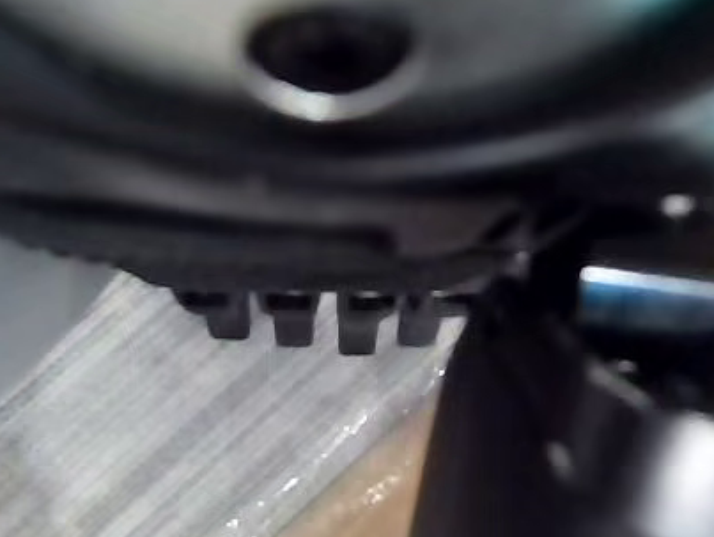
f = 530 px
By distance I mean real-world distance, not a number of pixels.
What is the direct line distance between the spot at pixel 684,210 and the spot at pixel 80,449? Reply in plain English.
Roughly 67.9 centimeters.
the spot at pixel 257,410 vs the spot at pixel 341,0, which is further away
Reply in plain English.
The spot at pixel 257,410.
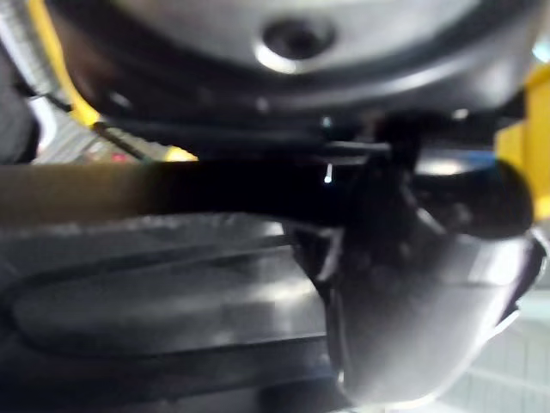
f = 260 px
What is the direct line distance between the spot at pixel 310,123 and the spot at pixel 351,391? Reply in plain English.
Roughly 7.0 centimeters.
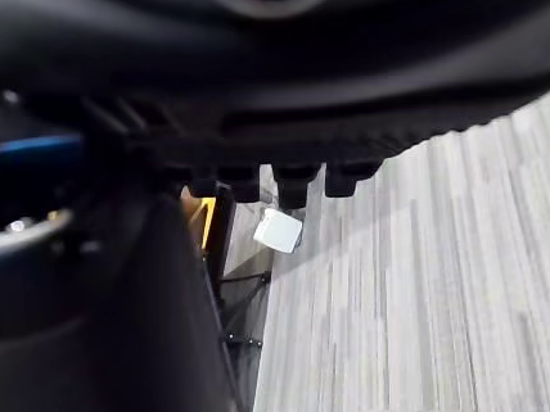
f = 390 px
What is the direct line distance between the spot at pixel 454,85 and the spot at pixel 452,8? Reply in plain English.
Roughly 1.1 centimeters.
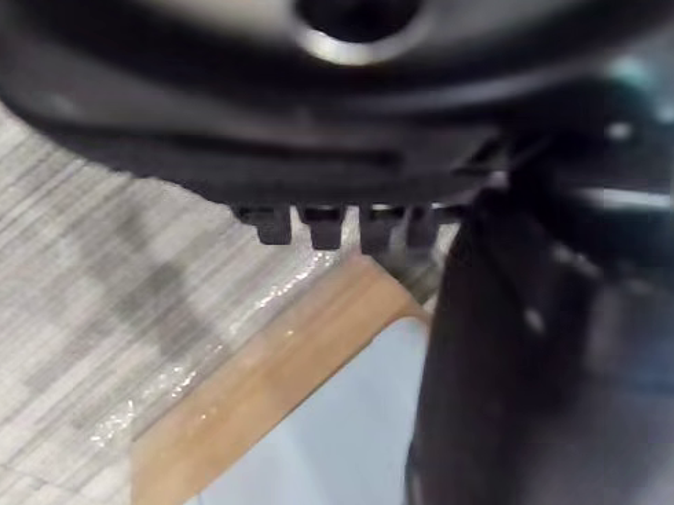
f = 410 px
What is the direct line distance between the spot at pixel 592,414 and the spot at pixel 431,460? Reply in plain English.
Roughly 2.9 centimeters.
